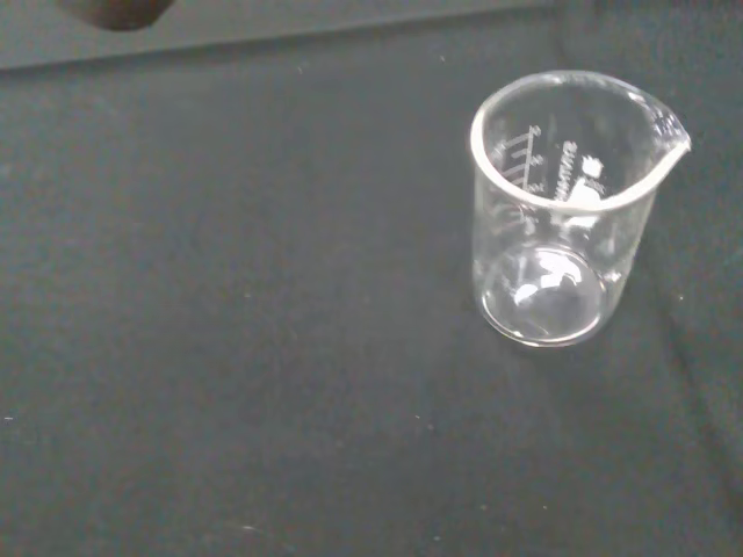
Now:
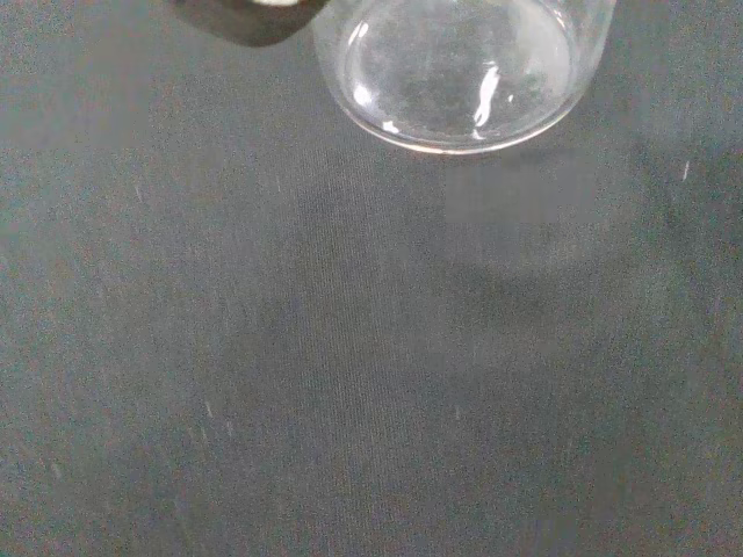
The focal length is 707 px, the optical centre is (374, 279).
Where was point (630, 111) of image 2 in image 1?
[647, 257]
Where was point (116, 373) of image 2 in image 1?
[362, 399]
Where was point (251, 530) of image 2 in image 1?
[443, 482]
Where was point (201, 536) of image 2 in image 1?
[417, 484]
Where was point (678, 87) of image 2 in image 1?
[676, 242]
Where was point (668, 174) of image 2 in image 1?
[668, 296]
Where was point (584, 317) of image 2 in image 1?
[619, 377]
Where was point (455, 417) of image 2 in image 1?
[548, 428]
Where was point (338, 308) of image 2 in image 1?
[480, 367]
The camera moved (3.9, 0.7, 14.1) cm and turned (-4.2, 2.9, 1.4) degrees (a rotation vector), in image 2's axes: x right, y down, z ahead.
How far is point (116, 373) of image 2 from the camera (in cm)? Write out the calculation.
In image 1: (362, 399)
Lens distortion: small
With the camera's turn undone = (362, 399) rotated by (4.2, -2.9, -1.4) degrees = (329, 347)
Shift in x = 329 − 116 = 213 px
Pixels from centre = 329 − 374 = -45 px
Depth = (focal length × move right − pixels from centre × move ahead) / shift = (707 × 3.9 − (-45) × 14.1) / 213 = (2757.3 − (-634.5)) / 213 = 3391.8 / 213 = 15.9 cm
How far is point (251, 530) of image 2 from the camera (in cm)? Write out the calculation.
In image 1: (443, 482)
Lens distortion: small
With the camera's turn undone = (443, 482) rotated by (4.2, -2.9, -1.4) degrees = (410, 425)
Shift in x = 410 − 251 = 159 px
Pixels from centre = 410 − 374 = 36 px
Depth = (focal length × move right − pixels from centre × move ahead) / shift = (707 × 3.9 − 36 × 14.1) / 159 = (2757.3 − 507.6) / 159 = 2249.7 / 159 = 14.1 cm
